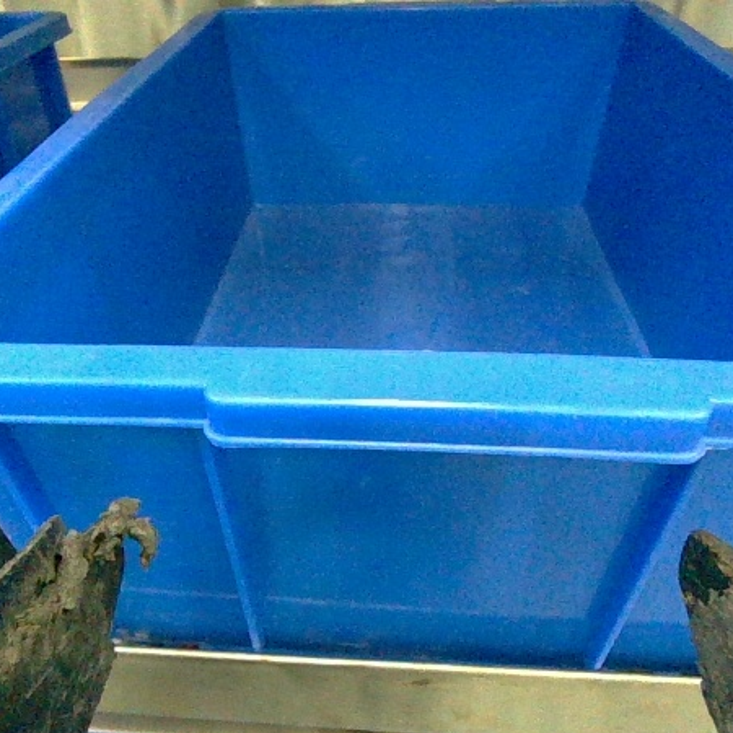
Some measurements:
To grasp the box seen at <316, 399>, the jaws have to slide left.
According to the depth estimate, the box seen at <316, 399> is 6 inches from the camera.
